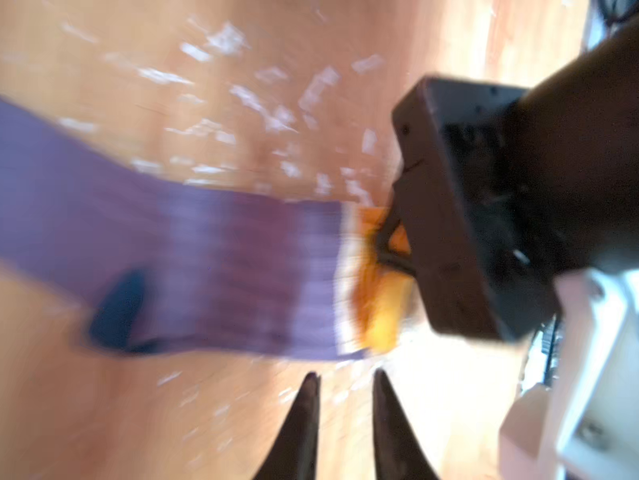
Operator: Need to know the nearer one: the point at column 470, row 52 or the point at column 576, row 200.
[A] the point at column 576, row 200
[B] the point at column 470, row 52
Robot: A
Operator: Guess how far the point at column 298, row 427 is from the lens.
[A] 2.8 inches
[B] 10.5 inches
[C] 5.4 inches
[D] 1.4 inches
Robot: A
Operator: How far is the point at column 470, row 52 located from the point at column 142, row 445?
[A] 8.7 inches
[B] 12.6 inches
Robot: B
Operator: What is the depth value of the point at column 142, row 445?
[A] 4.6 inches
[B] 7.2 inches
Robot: B
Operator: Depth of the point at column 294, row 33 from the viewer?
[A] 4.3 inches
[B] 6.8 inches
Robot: B
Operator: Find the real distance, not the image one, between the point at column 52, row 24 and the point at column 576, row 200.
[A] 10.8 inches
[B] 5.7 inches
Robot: A
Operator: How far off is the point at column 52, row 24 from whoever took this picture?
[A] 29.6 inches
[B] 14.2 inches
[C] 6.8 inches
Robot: C
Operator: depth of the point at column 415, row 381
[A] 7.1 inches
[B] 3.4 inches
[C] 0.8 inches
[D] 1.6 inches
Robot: A
